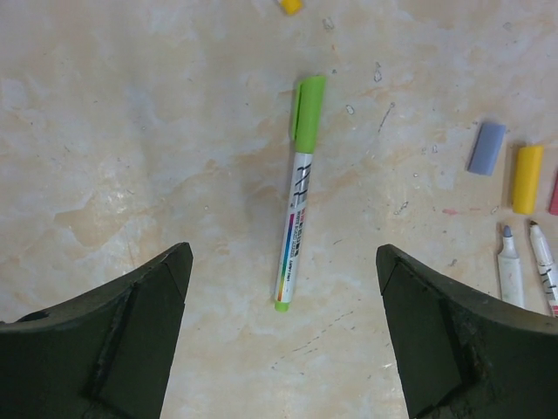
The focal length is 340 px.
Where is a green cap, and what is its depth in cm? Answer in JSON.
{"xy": [310, 89], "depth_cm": 18.5}
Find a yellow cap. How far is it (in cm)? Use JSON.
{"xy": [529, 156], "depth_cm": 19.9}
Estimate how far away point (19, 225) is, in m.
0.200
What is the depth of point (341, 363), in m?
0.236
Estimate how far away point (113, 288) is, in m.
0.096
